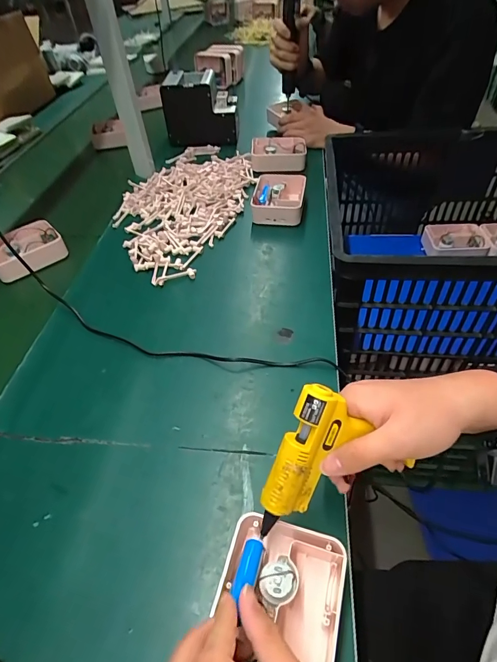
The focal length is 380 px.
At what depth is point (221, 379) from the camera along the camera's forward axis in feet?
1.665

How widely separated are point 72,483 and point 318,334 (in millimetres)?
361

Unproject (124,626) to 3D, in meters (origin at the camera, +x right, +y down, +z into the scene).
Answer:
(-0.109, 0.262, 0.337)

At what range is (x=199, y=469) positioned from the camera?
1.405 feet

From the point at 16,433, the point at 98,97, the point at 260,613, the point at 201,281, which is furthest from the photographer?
the point at 98,97

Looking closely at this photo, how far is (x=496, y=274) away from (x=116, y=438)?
1.794 ft

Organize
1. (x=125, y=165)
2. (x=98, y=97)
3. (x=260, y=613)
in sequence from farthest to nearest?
(x=98, y=97), (x=125, y=165), (x=260, y=613)

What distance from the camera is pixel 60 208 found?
929 mm

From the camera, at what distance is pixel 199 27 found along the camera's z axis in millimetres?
2265

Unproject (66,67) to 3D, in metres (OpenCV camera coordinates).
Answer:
(-0.757, -1.095, 1.583)

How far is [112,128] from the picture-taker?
108.7cm

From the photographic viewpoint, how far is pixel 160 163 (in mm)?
938

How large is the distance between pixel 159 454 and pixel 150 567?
0.372ft

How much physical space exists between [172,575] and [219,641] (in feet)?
0.424

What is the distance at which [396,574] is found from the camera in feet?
1.725

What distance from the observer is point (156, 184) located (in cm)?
85.8

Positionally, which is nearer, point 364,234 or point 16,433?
point 16,433

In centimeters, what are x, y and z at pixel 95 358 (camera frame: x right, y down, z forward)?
(-21.6, 3.9, 53.7)

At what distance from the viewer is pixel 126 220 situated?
0.782 m

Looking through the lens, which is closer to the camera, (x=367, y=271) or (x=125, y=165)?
(x=367, y=271)

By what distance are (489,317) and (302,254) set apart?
323mm

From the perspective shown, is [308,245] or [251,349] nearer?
[251,349]

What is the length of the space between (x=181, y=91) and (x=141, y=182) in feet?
0.872
